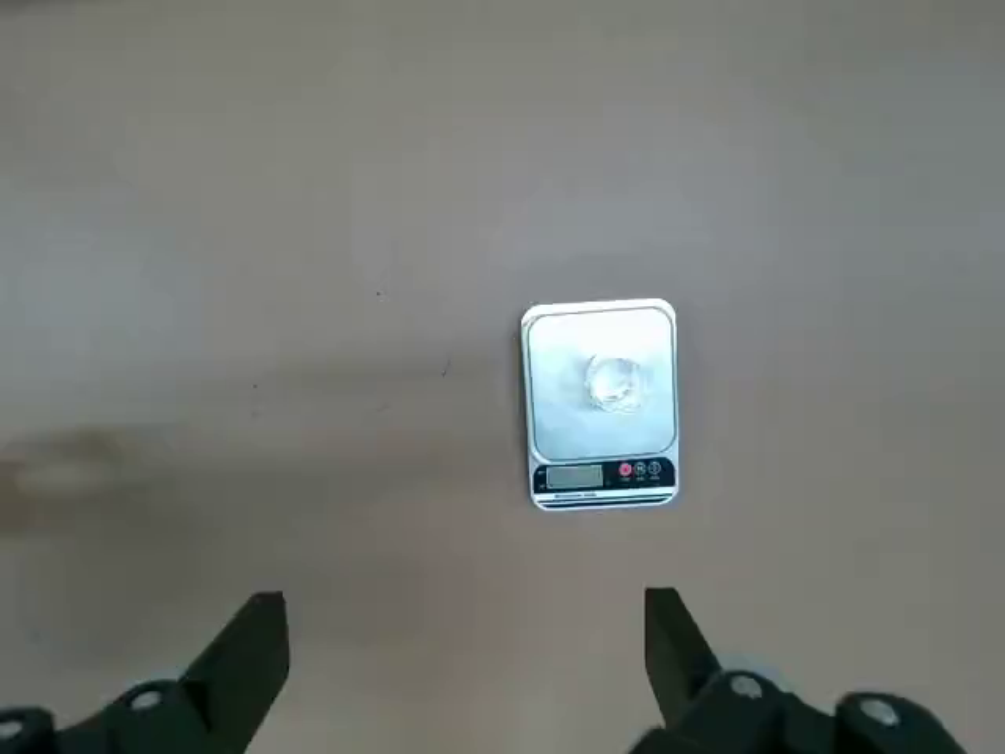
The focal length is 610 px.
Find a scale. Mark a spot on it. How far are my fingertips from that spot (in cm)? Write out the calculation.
Where the fingertips would meet: pixel (471, 592), depth ≈ 15.6 cm
Scale: pixel (599, 357), depth ≈ 56.8 cm
Forward = object depth - fingertip depth = 56.8 - 15.6 = 41.2 cm
Right of the fingertips ≈ 9.7 cm
Down from the fingertips ≈ -7.5 cm
Distance = √(forward² + right² + down²) = √(41.2² + 9.7² + (-7.5)²) = 43.0 cm
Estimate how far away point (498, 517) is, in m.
0.621
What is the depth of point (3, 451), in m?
0.617
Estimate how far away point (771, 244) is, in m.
0.582
